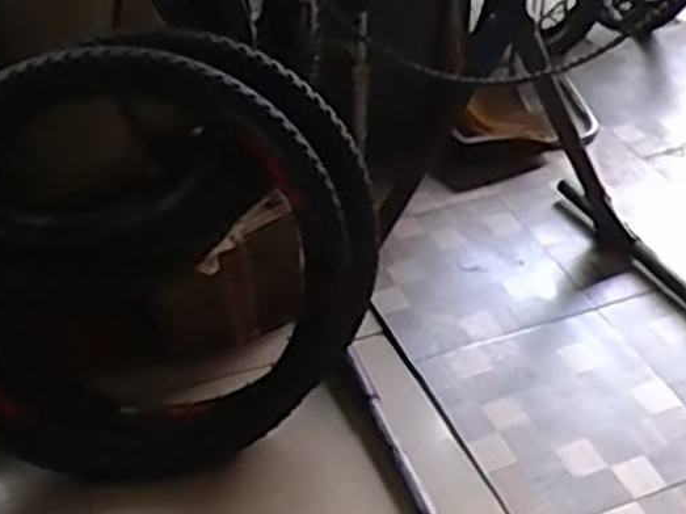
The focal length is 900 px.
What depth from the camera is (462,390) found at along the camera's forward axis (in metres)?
1.601

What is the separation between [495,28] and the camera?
2175 mm

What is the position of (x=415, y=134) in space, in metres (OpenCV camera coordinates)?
(0.135, -0.229, 1.699)

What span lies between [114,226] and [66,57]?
0.286 meters

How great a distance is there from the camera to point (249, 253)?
1550 millimetres

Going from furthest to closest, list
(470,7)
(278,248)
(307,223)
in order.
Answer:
(470,7) → (278,248) → (307,223)

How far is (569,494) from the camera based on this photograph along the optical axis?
4.670 ft

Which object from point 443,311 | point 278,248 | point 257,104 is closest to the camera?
point 257,104

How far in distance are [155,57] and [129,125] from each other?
112 mm

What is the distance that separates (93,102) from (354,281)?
0.485m

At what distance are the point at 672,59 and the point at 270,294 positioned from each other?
1598 mm

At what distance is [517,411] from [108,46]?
0.881m

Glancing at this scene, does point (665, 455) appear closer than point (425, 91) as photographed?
Yes

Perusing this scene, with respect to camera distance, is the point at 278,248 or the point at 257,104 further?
the point at 278,248

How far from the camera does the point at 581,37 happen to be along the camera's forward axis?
2.585 metres

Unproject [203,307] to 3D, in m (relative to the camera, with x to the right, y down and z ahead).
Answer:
(-0.234, 0.085, 1.521)

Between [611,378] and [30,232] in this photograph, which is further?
[611,378]

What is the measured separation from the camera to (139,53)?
1239 mm

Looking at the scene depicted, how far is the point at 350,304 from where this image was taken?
57.80 inches

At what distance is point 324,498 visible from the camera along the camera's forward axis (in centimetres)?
140.1

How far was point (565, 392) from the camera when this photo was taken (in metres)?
1.586

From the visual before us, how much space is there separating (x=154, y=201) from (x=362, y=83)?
0.582 m

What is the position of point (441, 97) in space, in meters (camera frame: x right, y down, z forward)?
(0.182, -0.295, 1.688)
